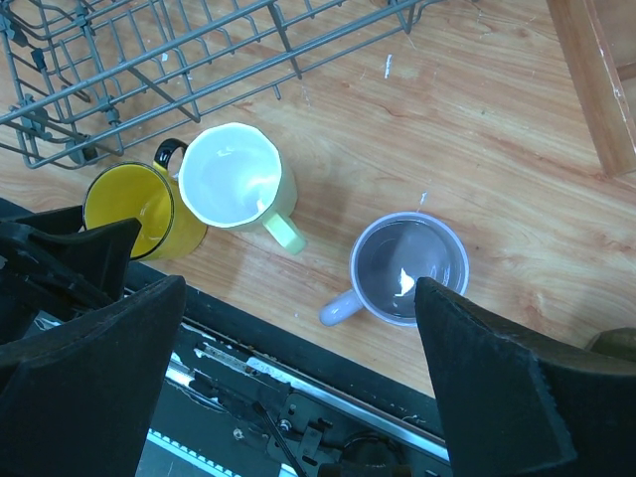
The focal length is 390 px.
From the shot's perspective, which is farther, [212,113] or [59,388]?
[212,113]

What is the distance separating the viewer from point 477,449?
9.5cm

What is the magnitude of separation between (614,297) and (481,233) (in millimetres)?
132

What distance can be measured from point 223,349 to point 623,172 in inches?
16.35

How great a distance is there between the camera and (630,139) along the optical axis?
0.318m

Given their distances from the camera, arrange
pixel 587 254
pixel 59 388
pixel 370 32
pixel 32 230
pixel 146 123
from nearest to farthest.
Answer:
pixel 59 388
pixel 32 230
pixel 587 254
pixel 370 32
pixel 146 123

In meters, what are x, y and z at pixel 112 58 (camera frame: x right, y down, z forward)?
(-0.232, -0.204, 0.439)

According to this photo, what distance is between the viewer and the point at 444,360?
118mm

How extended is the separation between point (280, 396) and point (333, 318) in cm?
13.6

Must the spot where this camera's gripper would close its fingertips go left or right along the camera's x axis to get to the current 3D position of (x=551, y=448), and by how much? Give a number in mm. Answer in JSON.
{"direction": "right", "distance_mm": 48}

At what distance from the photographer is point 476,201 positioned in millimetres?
379

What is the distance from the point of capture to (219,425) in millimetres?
400

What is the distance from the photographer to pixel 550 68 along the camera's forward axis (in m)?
0.376

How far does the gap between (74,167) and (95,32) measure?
16.9 centimetres

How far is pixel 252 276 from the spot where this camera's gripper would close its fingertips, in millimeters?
267

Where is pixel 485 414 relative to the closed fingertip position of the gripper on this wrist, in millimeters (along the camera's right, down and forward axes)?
(47, 23, -59)

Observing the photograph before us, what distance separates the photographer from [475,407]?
0.314ft

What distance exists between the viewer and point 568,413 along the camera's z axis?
0.199 feet

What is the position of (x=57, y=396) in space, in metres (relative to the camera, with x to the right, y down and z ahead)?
(-0.052, 0.032, 0.077)

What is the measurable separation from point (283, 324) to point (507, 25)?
379mm

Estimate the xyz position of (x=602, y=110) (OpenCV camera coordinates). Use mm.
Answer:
(257, -112, 341)

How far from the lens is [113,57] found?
439 millimetres

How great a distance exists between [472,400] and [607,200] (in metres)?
0.362

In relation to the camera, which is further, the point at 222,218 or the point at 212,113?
the point at 212,113

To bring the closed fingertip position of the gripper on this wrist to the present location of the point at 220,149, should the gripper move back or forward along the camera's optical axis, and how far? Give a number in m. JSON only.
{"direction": "forward", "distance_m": 0.163}

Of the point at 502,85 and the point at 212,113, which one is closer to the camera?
the point at 502,85

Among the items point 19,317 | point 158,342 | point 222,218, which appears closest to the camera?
point 158,342
